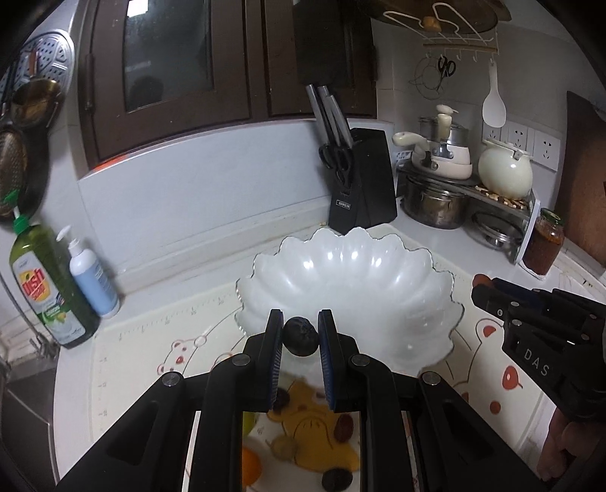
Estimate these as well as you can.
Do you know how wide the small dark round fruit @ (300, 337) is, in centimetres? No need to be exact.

2 centimetres

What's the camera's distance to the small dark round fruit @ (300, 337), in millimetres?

112 millimetres

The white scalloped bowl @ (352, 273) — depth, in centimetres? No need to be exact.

38 centimetres

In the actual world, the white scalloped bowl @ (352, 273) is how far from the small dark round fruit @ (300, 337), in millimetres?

282 millimetres

